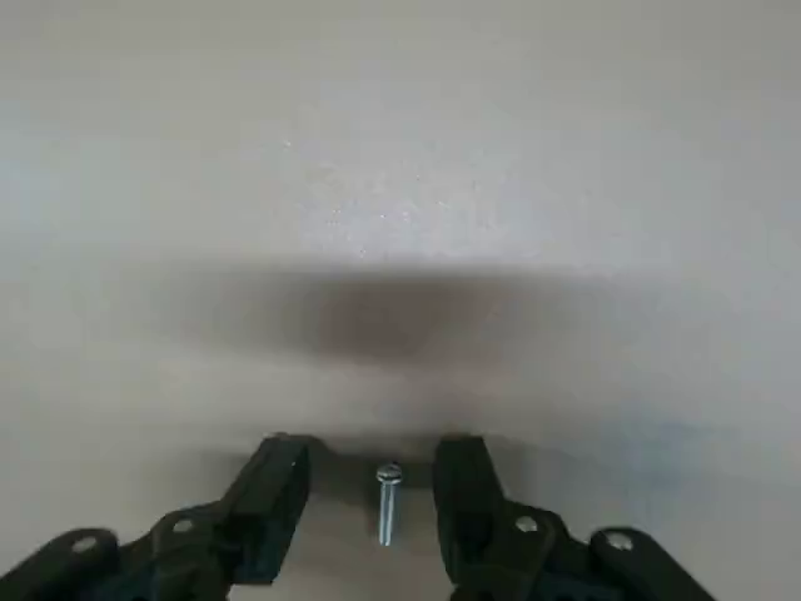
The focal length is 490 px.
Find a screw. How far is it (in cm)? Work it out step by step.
Location: (389, 501)
Opposite edges: (389, 463), (389, 545)
Apparent span = 545 − 463 = 82 px
Real span ≈ 2.9 cm
Depth = focal length × real span / apparent span = 490 × 2.9 / 82 = 17.3 cm
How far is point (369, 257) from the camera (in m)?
0.157
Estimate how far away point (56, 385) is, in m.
0.165
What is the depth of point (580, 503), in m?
0.161
